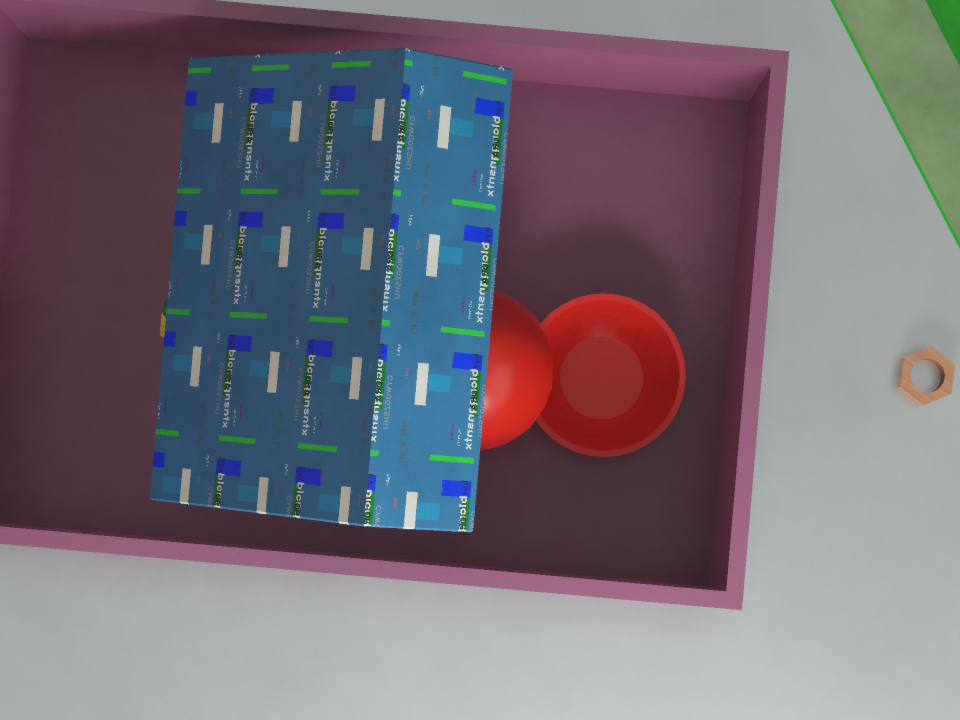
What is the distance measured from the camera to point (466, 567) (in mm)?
1451

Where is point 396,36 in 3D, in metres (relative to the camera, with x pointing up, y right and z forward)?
(0.151, -0.039, 1.451)

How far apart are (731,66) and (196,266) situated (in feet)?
0.874

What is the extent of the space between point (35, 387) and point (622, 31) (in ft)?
1.130

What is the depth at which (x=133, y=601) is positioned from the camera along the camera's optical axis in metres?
1.547

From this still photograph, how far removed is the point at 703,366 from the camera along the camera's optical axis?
1550mm

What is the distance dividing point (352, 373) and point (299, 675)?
26.0 cm

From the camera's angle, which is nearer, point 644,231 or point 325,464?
point 325,464

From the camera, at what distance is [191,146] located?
143.2 cm

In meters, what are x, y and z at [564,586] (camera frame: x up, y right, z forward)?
(-0.104, 0.039, 1.428)

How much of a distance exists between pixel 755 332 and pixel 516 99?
0.665 feet

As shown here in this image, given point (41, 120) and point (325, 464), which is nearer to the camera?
point (325, 464)

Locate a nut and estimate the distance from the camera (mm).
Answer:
(943, 368), 1540 mm

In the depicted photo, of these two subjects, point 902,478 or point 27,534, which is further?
point 902,478

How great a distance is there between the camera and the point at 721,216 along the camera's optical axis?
5.099 ft

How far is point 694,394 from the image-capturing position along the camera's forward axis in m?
1.549

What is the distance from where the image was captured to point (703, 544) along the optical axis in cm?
154.5

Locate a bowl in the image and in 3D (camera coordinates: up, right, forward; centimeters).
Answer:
(610, 375), at (-0.8, 6.5, 154.6)

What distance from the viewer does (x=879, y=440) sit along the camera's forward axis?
155.1cm
